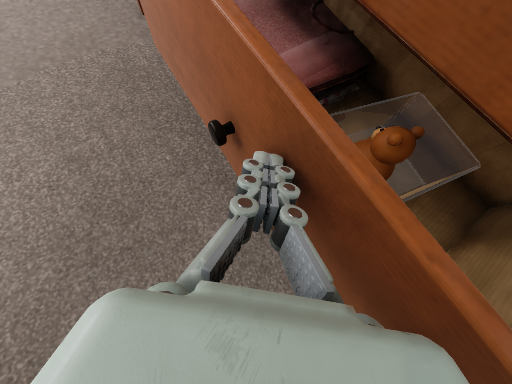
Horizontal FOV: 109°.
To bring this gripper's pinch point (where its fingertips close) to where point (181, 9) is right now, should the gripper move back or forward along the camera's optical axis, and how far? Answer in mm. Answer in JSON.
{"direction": "forward", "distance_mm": 40}

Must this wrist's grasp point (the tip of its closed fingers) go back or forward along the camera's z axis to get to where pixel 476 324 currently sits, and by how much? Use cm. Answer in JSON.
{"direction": "back", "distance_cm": 6.7}

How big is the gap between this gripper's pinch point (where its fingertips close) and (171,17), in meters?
0.240

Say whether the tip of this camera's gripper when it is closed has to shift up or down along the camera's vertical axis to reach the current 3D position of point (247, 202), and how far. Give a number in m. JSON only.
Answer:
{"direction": "down", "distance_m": 0.020}

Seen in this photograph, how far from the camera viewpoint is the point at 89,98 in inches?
26.41

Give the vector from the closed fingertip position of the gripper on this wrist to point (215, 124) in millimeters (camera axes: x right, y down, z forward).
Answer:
(-53, -60, 55)

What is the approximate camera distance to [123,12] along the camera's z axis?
2.782ft

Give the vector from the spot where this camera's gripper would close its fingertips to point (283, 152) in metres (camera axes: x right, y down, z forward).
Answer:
(0.014, -0.017, 0.001)

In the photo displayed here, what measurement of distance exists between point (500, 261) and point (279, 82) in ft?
1.155

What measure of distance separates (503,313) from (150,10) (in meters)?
0.584

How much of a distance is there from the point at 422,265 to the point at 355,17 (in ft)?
1.725

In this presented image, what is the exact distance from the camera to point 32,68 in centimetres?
68.1

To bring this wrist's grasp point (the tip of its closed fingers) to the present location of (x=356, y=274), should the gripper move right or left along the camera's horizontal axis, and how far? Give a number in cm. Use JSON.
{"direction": "right", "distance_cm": 6.9}

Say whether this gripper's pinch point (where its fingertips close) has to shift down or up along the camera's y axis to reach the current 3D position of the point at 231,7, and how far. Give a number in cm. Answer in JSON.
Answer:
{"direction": "up", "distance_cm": 11.8}

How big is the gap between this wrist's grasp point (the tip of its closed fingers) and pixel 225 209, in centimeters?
47.0

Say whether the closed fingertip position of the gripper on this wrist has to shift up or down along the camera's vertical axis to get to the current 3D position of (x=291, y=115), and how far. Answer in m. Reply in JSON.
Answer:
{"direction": "up", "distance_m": 0.035}

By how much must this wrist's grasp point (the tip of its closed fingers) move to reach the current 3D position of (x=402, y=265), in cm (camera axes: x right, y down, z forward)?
(7.1, 5.5, -4.9)

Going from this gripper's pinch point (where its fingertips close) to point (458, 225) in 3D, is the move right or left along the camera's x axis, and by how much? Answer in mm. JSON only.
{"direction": "right", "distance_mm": 355}

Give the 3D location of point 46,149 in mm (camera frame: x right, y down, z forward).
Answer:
(-667, -135, 587)

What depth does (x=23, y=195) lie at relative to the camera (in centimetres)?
53.3
